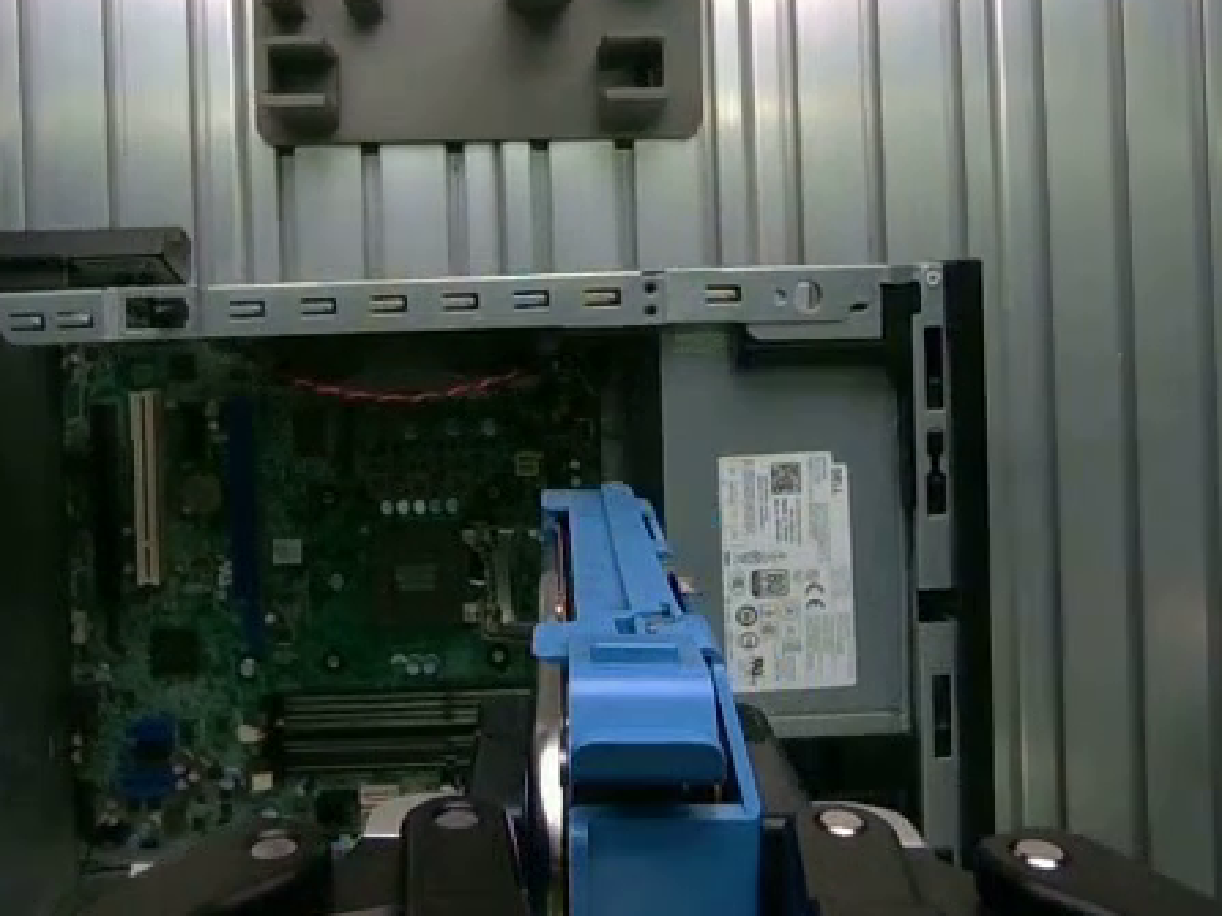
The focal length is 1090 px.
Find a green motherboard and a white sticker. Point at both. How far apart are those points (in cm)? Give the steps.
Green motherboard: pixel (307, 534), depth ≈ 49.1 cm
White sticker: pixel (783, 501), depth ≈ 35.4 cm
Gap in the image plane ≈ 18.8 cm
Depth gap = 49.1 − 35.4 = 13.7 cm
Total distance = √(gap in the image plane² + depth gap²) = √(18.8² + 13.7²) = 23.3 cm
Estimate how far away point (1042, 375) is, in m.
0.519
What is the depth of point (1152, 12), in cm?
52.1
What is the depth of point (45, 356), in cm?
47.0
